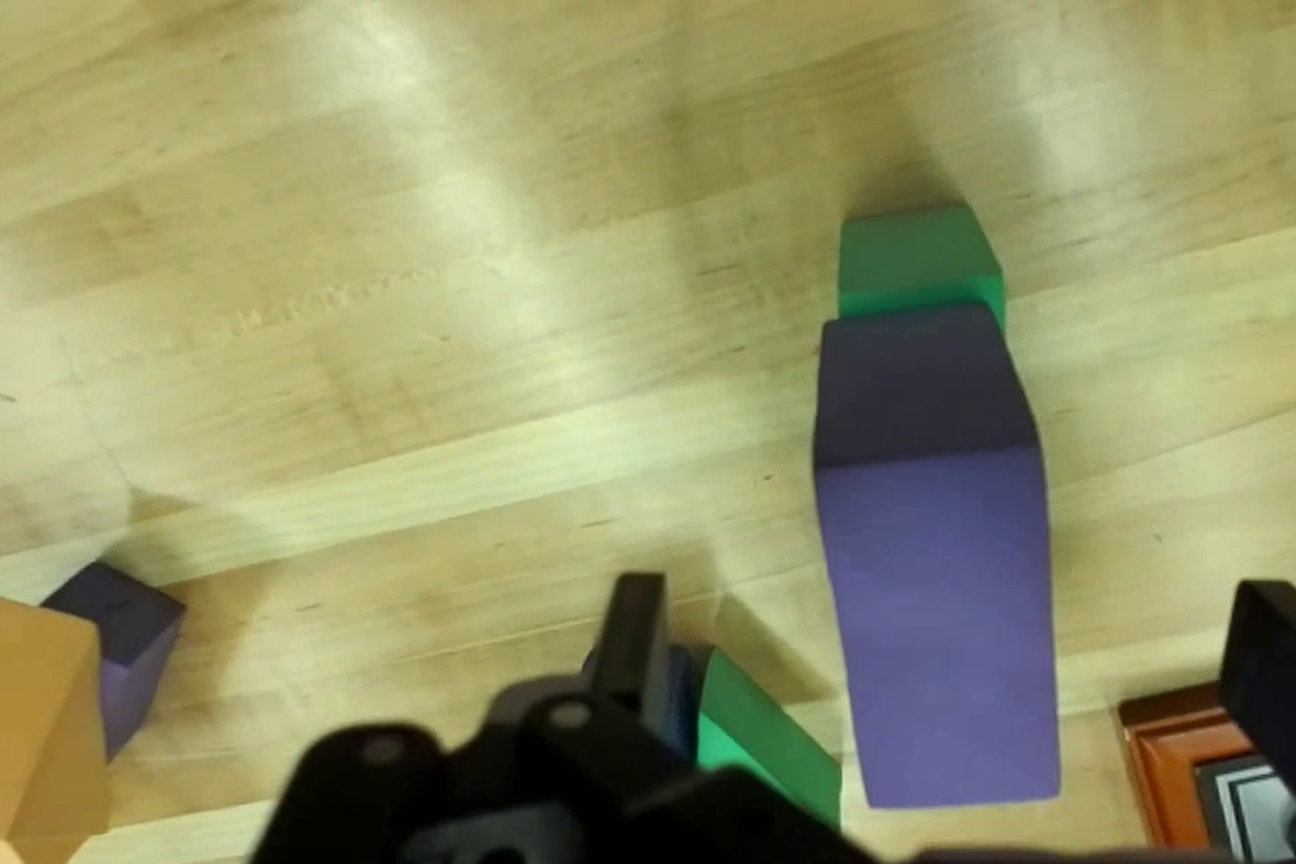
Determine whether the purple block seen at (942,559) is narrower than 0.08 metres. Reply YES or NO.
YES
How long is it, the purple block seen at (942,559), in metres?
It's 0.100 metres long.
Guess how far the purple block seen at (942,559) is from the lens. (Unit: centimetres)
Approximately 16.8 centimetres.
